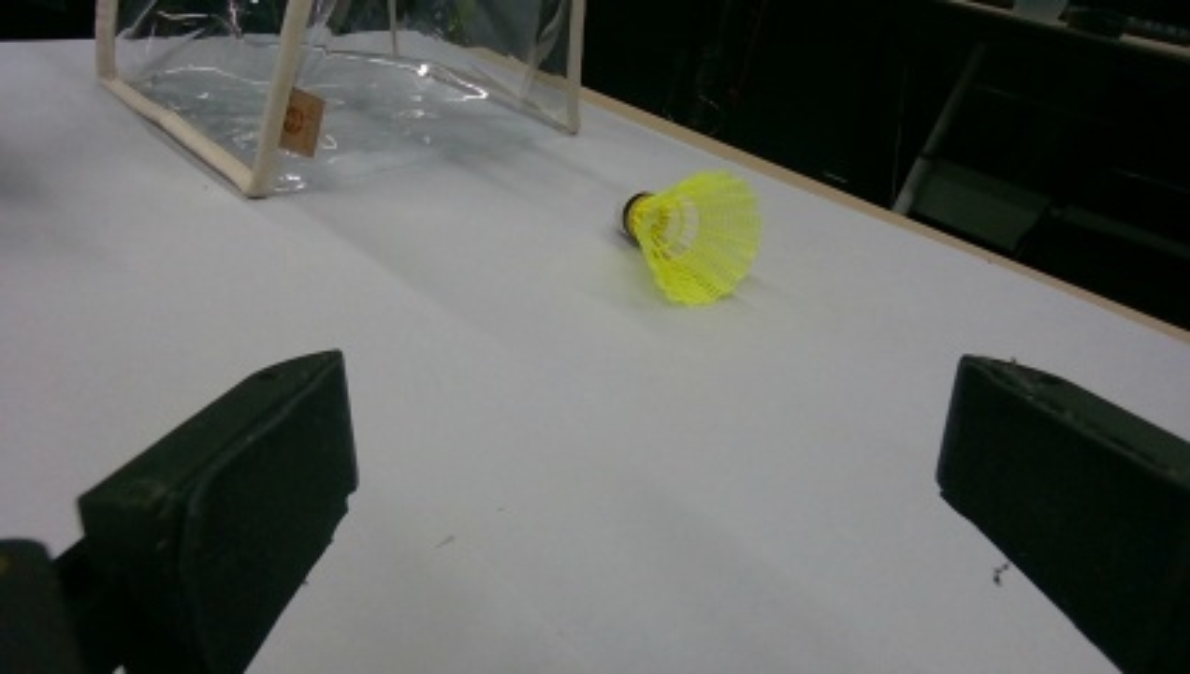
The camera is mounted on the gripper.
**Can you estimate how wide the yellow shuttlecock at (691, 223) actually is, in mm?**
58 mm

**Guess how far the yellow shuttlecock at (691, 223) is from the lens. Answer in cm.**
31.1 cm

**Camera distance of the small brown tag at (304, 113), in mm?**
312 mm

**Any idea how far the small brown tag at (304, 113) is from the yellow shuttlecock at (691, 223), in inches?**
8.1 in

